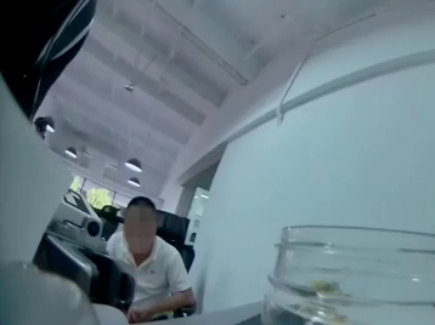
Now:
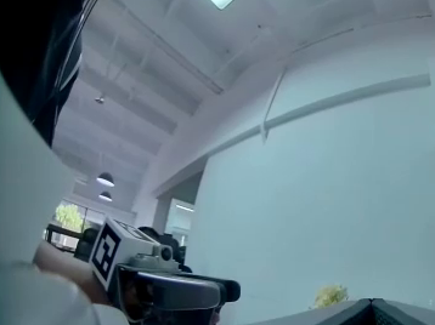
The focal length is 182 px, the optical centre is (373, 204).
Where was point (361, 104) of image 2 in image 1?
[381, 80]
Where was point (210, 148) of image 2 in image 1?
[230, 134]
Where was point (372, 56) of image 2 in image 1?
[394, 34]
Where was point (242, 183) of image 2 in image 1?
[254, 165]
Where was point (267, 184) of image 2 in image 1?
[277, 165]
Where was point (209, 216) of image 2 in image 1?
[224, 201]
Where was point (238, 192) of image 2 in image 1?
[250, 174]
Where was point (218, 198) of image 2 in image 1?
[231, 180]
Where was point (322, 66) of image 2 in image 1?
[343, 48]
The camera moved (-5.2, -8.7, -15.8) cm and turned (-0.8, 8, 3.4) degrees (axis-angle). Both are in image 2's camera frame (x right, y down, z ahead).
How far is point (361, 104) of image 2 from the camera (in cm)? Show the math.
In image 1: (381, 80)
Lens distortion: too large to triangulate
Depth by eye ~ 107.0 cm
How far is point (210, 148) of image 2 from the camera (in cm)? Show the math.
In image 1: (230, 134)
Lens distortion: too large to triangulate
Depth by eye ~ 157.9 cm
